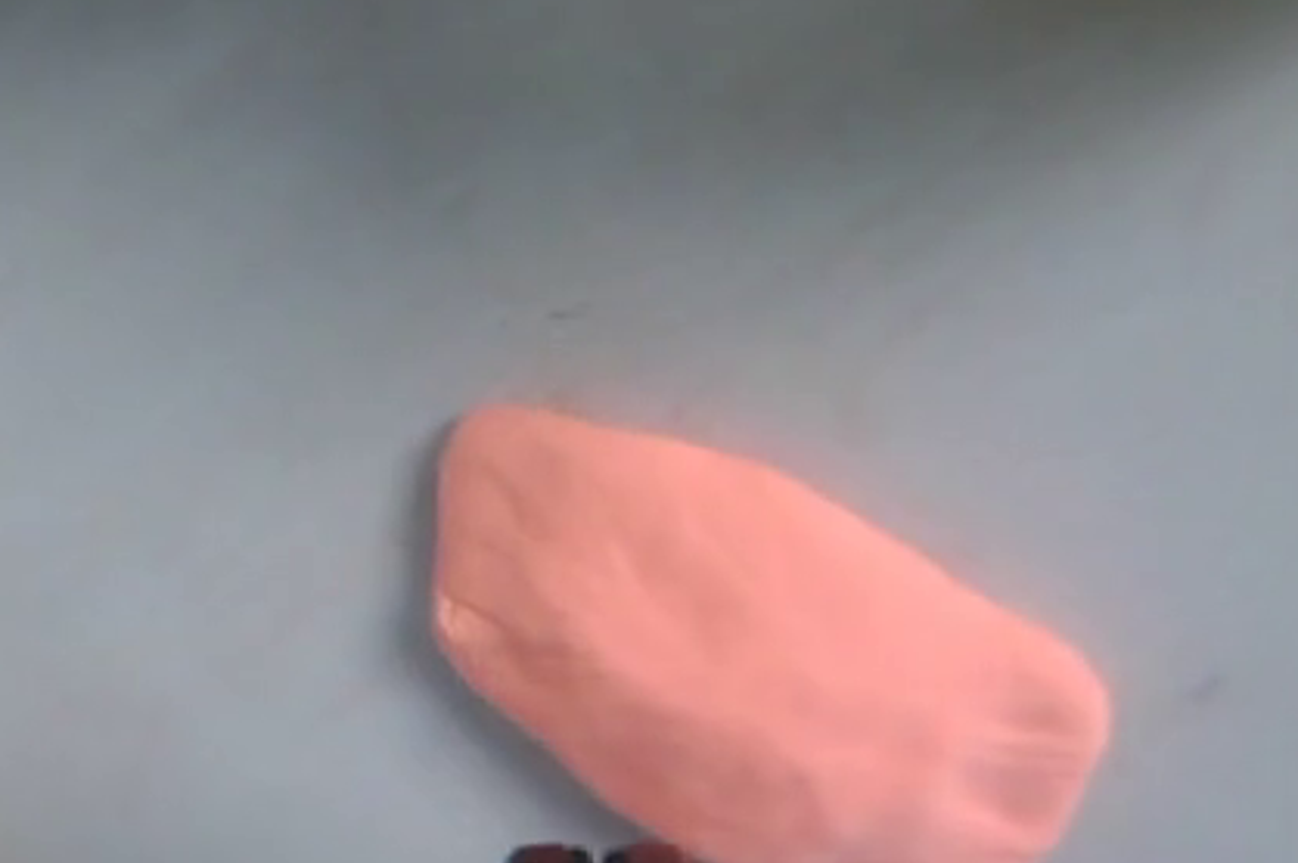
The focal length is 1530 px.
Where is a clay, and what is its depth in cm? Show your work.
Location: (756, 672)
Edge pixels: (439, 494), (1054, 846)
Size in pixels = √((1054 - 439)² + (846 - 494)²) = 709 px
True size ≈ 7.3 cm
Depth = focal length × true size / size in pixels = 1530 × 7.3 / 709 = 15.8 cm
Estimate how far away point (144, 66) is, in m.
0.16
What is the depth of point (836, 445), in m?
0.16
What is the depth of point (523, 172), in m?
0.15
